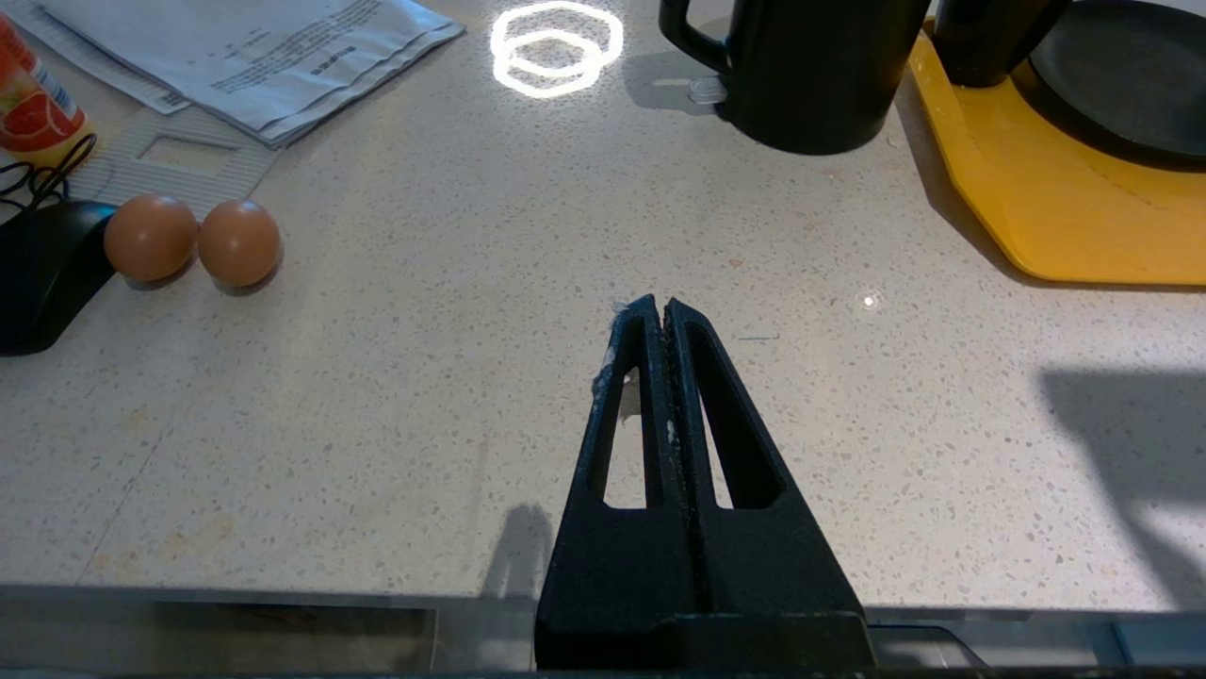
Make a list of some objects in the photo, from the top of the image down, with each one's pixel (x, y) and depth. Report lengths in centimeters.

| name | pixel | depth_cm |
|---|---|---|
| black round plate | [1134, 70] | 50.9 |
| white paper sheet | [273, 70] | 50.2 |
| white paper sheet | [119, 71] | 49.8 |
| black mug | [803, 76] | 42.1 |
| yellow tray | [1060, 207] | 43.7 |
| brown egg | [149, 238] | 37.1 |
| brown egg | [239, 240] | 37.0 |
| black computer mouse | [53, 258] | 36.6 |

